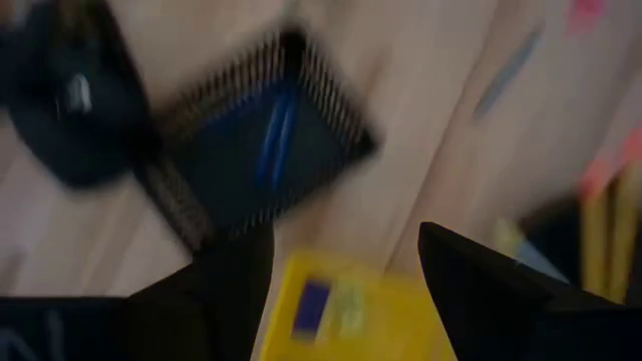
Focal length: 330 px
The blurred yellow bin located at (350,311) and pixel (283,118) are 17 centimetres apart.
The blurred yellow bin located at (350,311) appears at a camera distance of 28 centimetres.
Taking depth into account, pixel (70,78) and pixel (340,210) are 23 centimetres apart.
